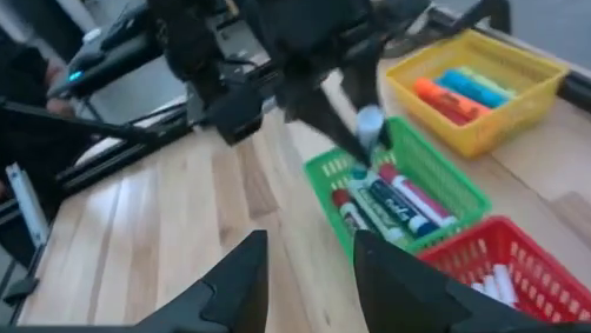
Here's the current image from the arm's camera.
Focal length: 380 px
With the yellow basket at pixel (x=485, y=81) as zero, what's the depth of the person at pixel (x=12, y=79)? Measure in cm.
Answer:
87.8 cm
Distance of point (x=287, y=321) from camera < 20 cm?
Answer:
no
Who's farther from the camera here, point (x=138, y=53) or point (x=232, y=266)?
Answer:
point (x=138, y=53)
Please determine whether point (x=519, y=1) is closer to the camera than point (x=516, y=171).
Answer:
no
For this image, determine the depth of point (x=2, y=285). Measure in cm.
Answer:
205.5 cm
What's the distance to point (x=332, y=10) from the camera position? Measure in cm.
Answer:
24.3 cm
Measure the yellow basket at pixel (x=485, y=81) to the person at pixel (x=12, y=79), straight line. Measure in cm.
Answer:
152.7 cm
